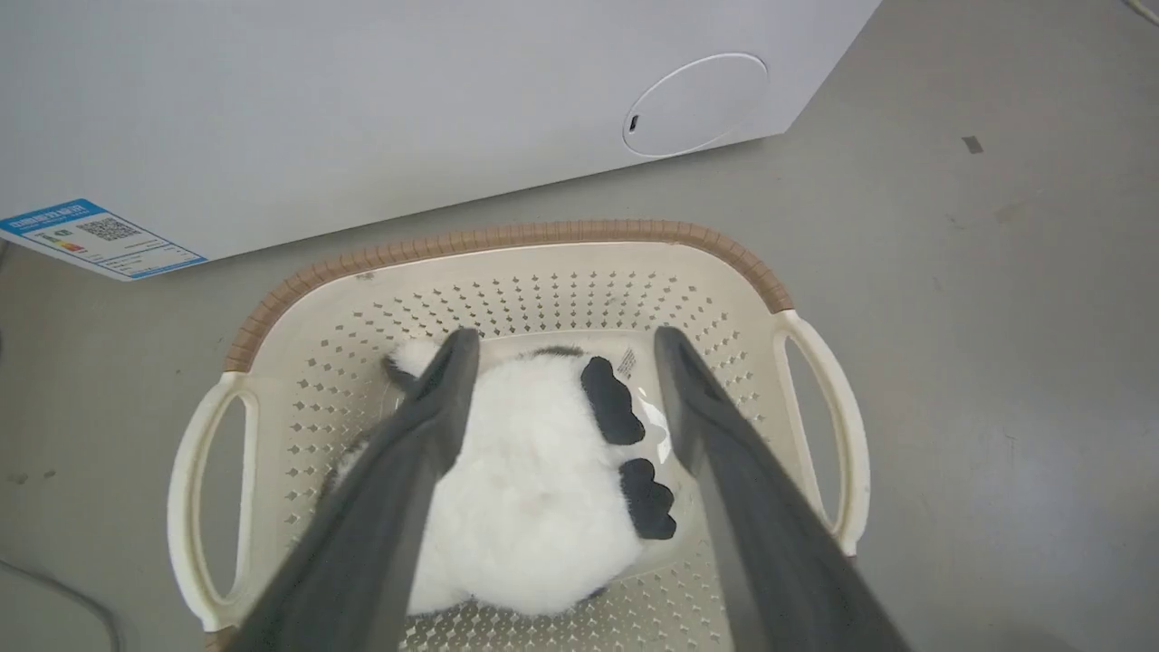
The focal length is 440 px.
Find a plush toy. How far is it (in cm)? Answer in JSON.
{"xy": [534, 490], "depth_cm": 23.4}
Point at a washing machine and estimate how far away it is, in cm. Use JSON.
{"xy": [362, 109], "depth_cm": 26.1}
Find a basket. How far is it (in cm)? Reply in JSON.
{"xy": [543, 234], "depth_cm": 24.6}
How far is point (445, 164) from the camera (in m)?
0.33
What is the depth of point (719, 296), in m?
0.26
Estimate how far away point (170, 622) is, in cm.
32.6
